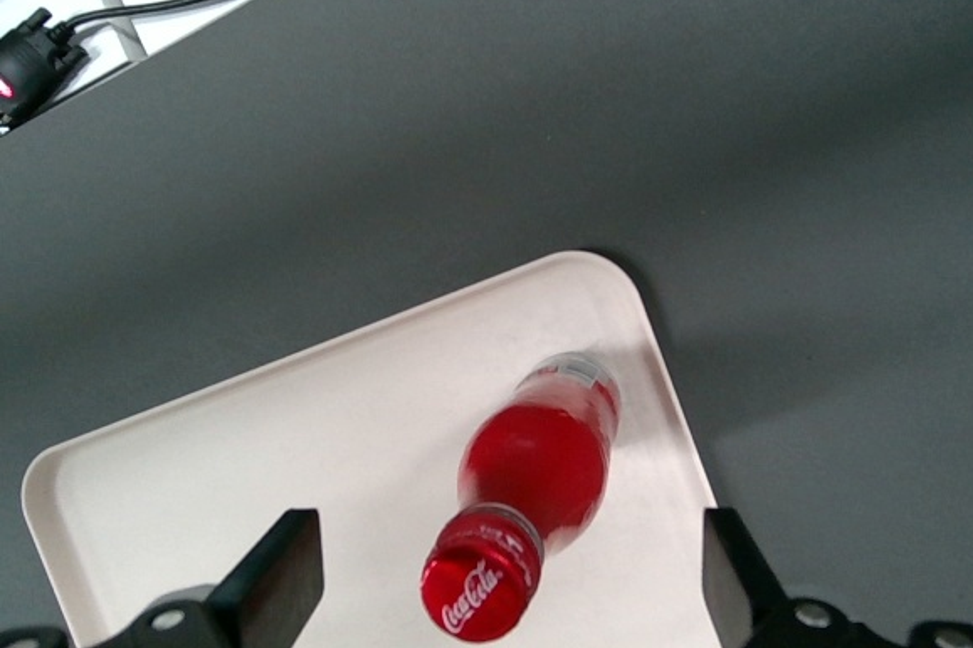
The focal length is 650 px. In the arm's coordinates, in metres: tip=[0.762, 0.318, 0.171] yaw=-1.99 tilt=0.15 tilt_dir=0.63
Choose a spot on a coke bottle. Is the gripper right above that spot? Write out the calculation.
Coke bottle: pixel (538, 491)
Spot straight below the gripper: (537, 457)
Gap right in the picture ≈ 0.001 m
Gap up in the picture ≈ -0.008 m
Picture right, in the arm's axes = (cos(yaw), sin(yaw)) = (cos(-1.99), sin(-1.99)) = (-0.407, -0.913)
Picture up, in the arm's axes = (-sin(yaw), cos(yaw)) = (0.913, -0.407)
Move = gap right · picture right + gap up · picture up = 0.001 · (-0.407, -0.913) + (-0.008) · (0.913, -0.407) = (-0.008, 0.002) m
Target = tip + move = (0.762, 0.318) + (-0.008, 0.002) = (0.754, 0.320) m
Distance to move = √((-0.008)² + 0.002²) = 0.008 m
Lined up (within 0.02 m)? 0.008 < 0.02, so yes
